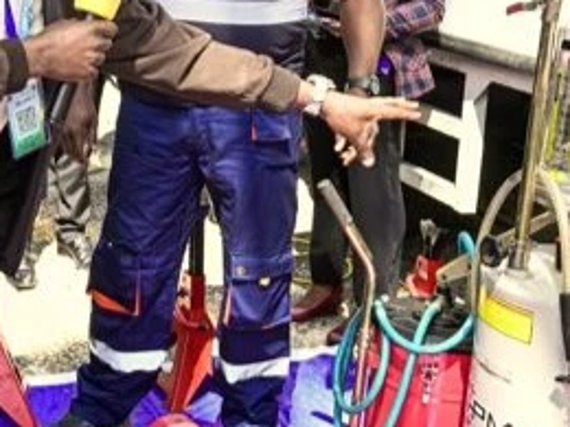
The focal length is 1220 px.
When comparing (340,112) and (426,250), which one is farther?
(426,250)

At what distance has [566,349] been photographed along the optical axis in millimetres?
2620

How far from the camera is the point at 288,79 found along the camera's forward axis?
8.73 ft

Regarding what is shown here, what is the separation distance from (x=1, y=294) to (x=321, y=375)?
142 centimetres

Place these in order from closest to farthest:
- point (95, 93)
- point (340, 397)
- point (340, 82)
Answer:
point (340, 397) < point (95, 93) < point (340, 82)

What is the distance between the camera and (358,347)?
319 cm

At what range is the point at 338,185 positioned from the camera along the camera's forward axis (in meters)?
4.70

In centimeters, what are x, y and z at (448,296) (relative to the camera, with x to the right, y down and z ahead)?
(38, 20, 309)

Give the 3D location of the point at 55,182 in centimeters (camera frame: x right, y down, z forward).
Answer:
(-106, -14, 560)

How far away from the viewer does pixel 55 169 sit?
18.0 feet

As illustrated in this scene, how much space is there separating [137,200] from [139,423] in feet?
2.66

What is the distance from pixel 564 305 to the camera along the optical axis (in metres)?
2.60

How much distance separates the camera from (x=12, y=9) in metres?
2.16

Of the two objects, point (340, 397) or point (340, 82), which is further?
point (340, 82)

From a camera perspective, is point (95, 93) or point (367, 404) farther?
point (95, 93)

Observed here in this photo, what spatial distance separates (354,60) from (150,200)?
726 millimetres

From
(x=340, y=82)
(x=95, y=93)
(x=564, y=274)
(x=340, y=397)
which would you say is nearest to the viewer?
(x=564, y=274)

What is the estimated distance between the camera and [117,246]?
3.30 meters

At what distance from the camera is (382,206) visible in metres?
4.40

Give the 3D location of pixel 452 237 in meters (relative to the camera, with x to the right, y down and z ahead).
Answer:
(0.69, 0.10, 5.37)

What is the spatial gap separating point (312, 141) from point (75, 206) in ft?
3.92

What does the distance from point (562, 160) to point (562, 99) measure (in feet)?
0.85

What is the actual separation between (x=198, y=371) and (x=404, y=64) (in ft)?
4.20
